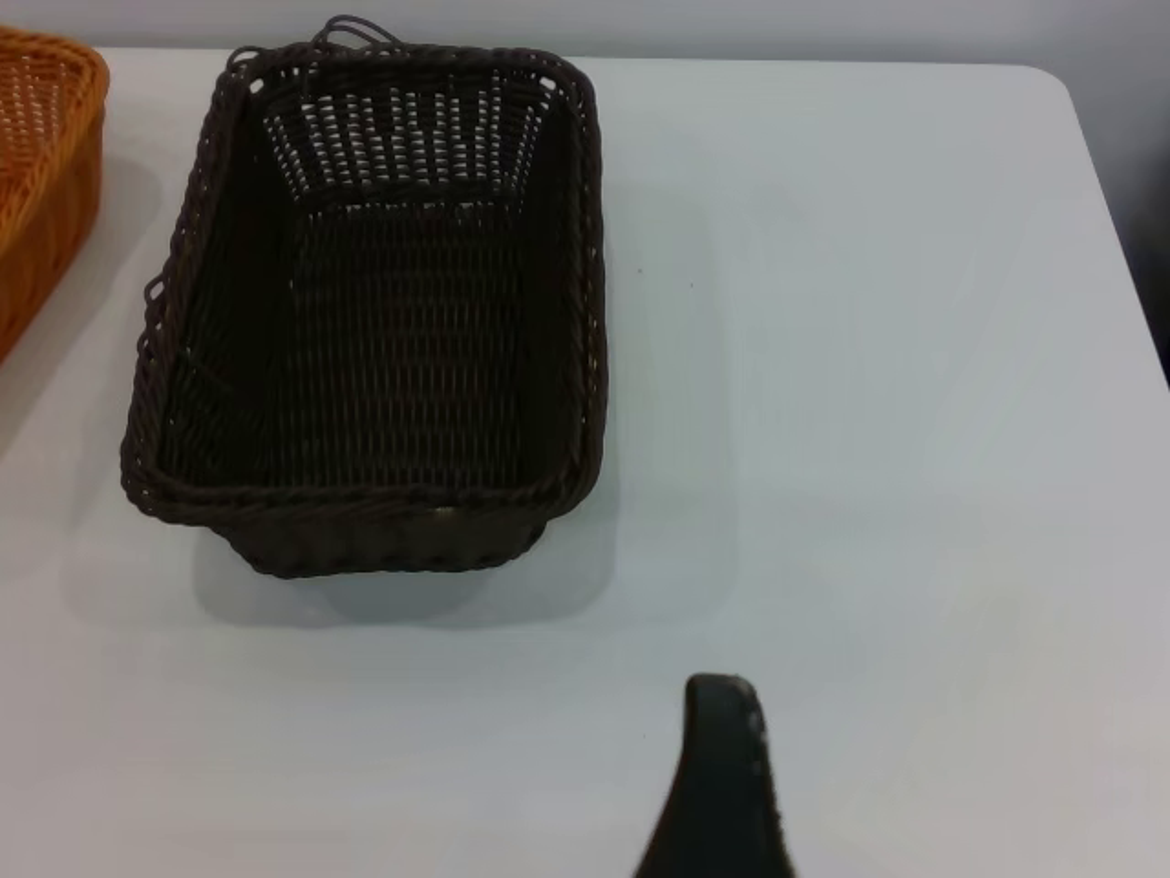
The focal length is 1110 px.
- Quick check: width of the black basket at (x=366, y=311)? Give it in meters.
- 0.211 m.
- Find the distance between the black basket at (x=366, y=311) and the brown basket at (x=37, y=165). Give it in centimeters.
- 18.4 cm.
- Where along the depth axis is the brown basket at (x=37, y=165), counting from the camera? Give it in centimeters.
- 59.0 cm.
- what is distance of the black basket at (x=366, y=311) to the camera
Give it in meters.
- 0.633 m.
